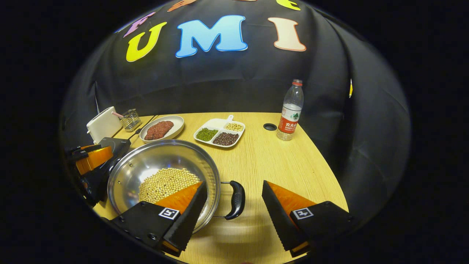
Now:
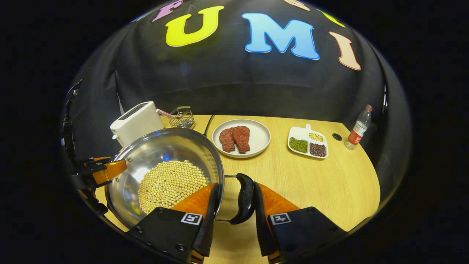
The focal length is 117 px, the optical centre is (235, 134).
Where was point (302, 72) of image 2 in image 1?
[227, 65]
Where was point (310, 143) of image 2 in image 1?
[221, 133]
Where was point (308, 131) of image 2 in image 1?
[228, 122]
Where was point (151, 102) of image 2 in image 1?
[112, 107]
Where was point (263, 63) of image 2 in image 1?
[192, 65]
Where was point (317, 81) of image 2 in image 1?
[246, 71]
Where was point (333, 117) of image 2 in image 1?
[273, 107]
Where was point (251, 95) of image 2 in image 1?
[183, 94]
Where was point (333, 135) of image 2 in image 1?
[265, 125]
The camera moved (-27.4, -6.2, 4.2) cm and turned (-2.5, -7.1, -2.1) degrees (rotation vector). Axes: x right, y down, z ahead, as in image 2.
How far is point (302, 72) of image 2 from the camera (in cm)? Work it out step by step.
Same point in image 1: (227, 65)
Lens distortion: too large to triangulate
Depth ≈ 40.5 cm
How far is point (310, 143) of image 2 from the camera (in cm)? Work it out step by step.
Same point in image 1: (221, 133)
Lens distortion: too large to triangulate
Depth ≈ 37.2 cm
